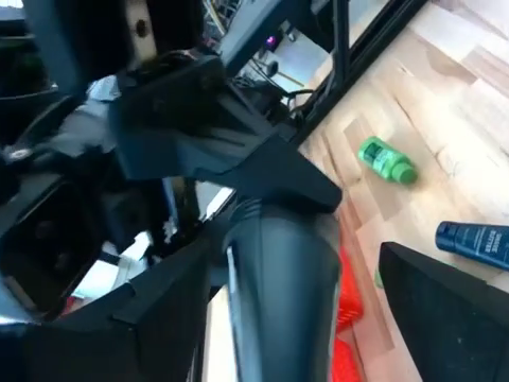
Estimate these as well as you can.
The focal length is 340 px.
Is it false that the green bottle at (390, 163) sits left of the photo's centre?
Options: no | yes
yes
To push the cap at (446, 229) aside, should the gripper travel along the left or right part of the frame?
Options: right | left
right
